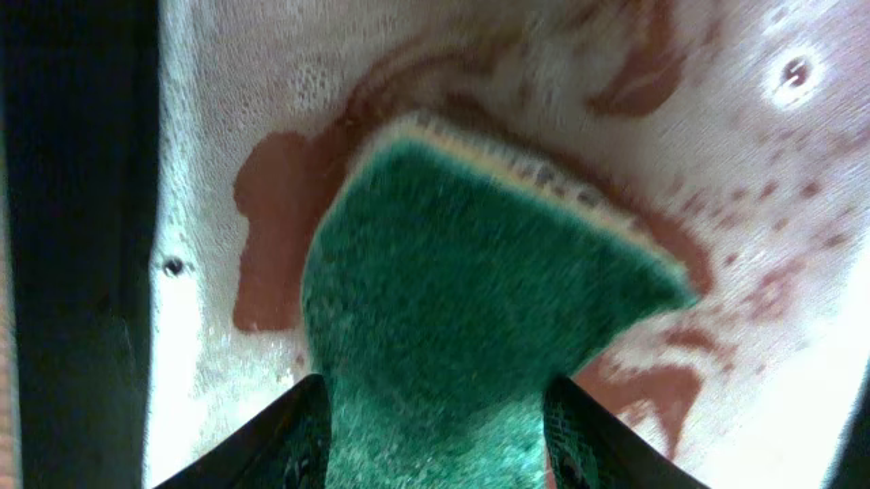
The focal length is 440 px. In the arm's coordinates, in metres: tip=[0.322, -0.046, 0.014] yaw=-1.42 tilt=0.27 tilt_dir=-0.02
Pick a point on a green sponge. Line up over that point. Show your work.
Green sponge: at (481, 272)
Where the gripper would land: (433, 401)
Gap right in the picture: about 0.009 m
Gap up in the picture: about 0.029 m
Picture right, in the arm's axes = (cos(yaw), sin(yaw)) = (cos(-1.42), sin(-1.42)) = (0.150, -0.989)
Picture up, in the arm's axes = (-sin(yaw), cos(yaw)) = (0.989, 0.150)
Move = gap right * picture right + gap up * picture up = 0.009 * (0.150, -0.989) + 0.029 * (0.989, 0.150) = (0.030, -0.005) m
Goal = tip + move = (0.322, -0.046) + (0.030, -0.005) = (0.352, -0.051) m
Length of the move = sqrt(0.030^2 + (-0.005)^2) = 0.030 m
Lined up to begin with (within 0.02 m)? 0.030 >= 0.02, so no
